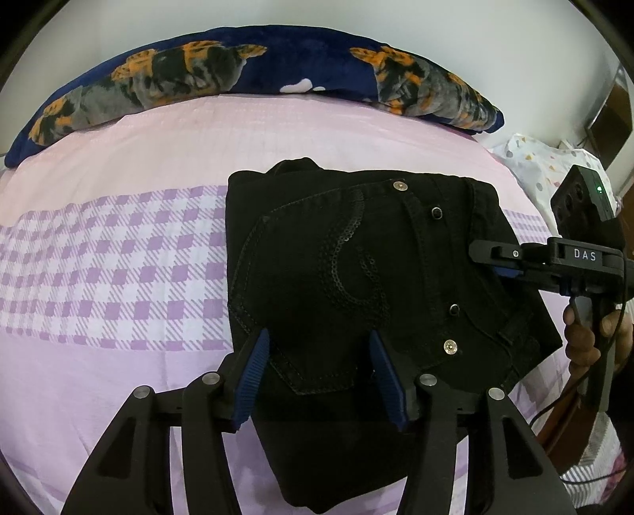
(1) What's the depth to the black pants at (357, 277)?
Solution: I'd say 13.0 centimeters.
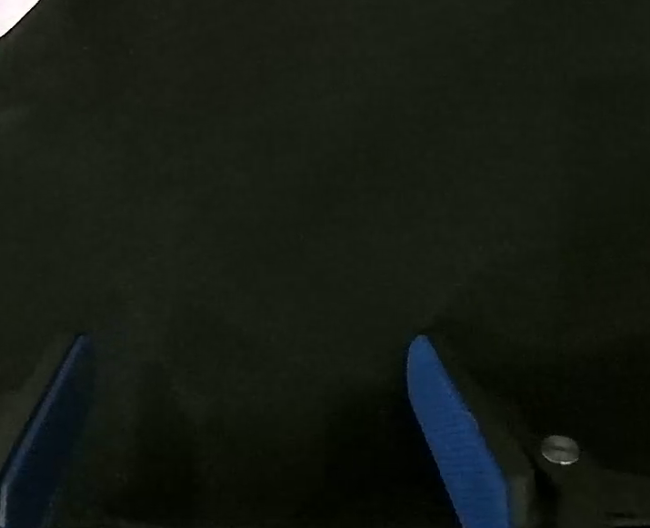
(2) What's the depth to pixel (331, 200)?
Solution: I'd say 13.8 centimeters.
